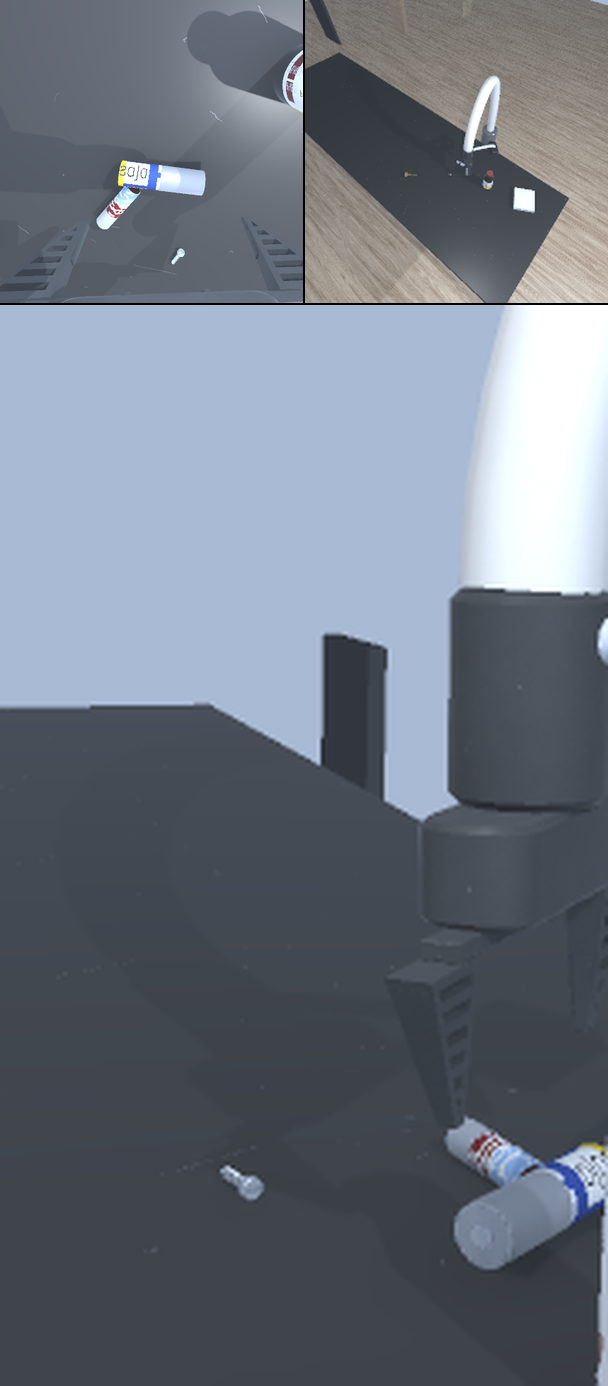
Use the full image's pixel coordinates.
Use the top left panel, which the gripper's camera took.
- The bolt: still ahead of the fingertips after they advance 9 centimetres in the direction they face?
- no
- For this frame, decide whether the end effector is aligned with the battery located at (161,178) to within 3 centimetres.
- yes
- Should you shift left or right to be lined up with the bolt?
- right
- What up/down adjustment of the end effector, in its own frame, centers it on the bolt in centimetres? Round it.
- 9 centimetres down
